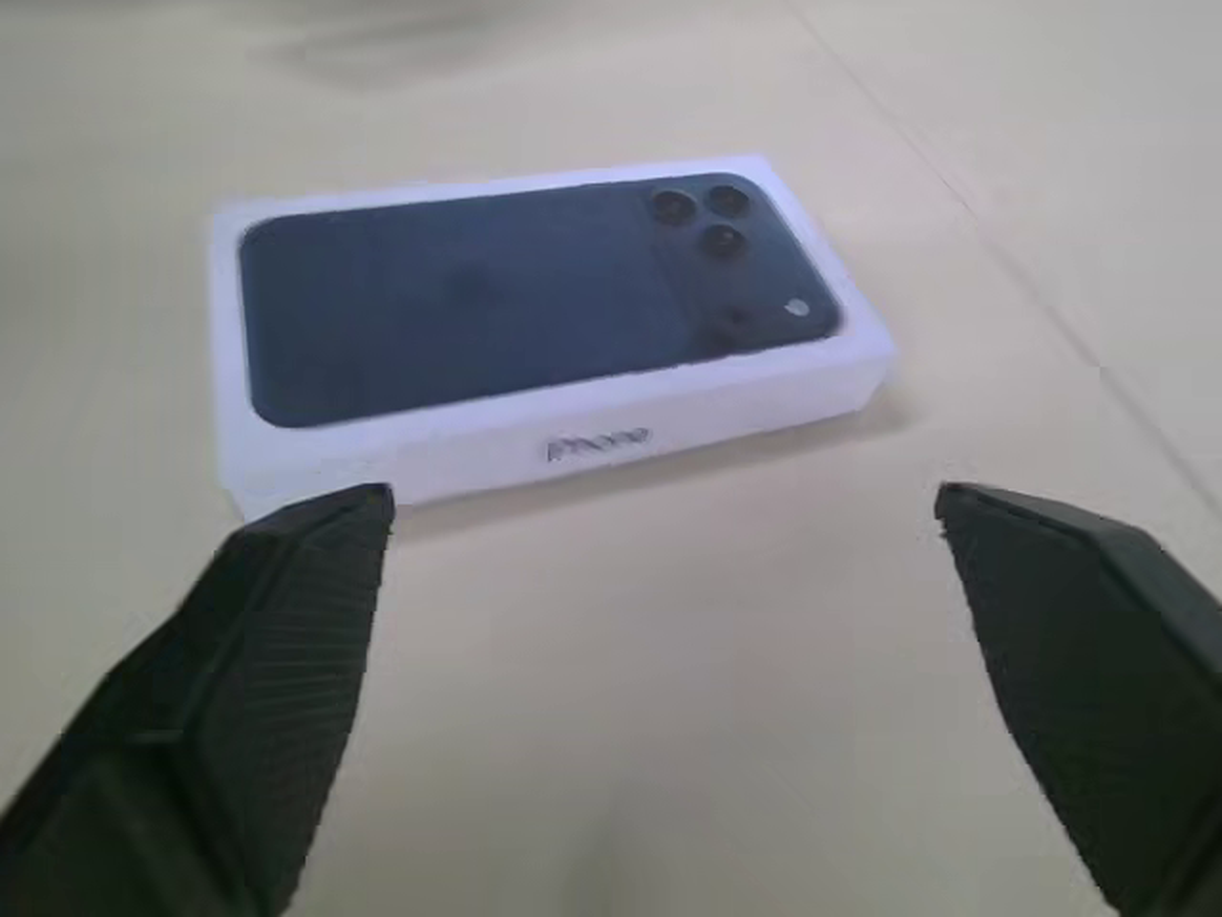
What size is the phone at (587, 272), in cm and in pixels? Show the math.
Real span ≈ 15.8 cm
Endpoints: (248, 330), (796, 238)
Span in the image = √((796 - 248)² + (330 - 238)²) = 556 px
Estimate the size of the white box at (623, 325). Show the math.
Real span ≈ 17.5 cm
Endpoints: (214, 361), (867, 305)
Span in the image = √((867 - 214)² + (361 - 305)²) = 655 px
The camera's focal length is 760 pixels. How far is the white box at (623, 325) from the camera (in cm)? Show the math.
Depth = focal length × real span / span in the image = 760 × 17.5 / 655 = 20.3 cm
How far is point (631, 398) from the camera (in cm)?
18.8
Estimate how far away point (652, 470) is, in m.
0.209
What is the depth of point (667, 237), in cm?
22.6
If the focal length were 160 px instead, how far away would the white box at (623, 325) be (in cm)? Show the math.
Depth = focal length × real span / span in the image = 160 × 17.5 / 655 = 4.3 cm
